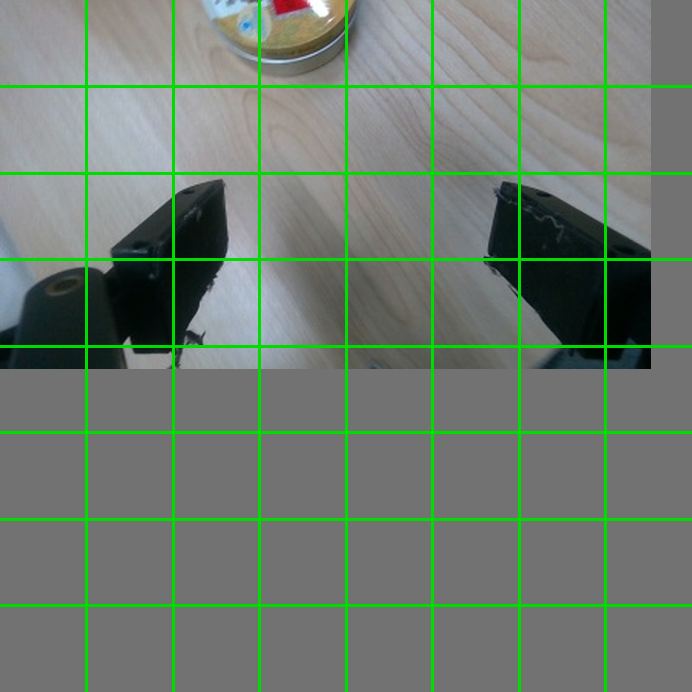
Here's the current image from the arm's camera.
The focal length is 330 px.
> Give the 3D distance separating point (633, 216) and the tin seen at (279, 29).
around 17.6cm
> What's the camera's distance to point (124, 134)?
around 16.0cm
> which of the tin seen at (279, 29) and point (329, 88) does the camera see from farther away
point (329, 88)
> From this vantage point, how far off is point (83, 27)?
around 17.1cm
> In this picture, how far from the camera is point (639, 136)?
around 15.4cm
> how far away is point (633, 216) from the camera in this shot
around 14.8cm
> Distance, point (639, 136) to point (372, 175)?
around 12.6cm
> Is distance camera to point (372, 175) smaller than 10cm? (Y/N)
N
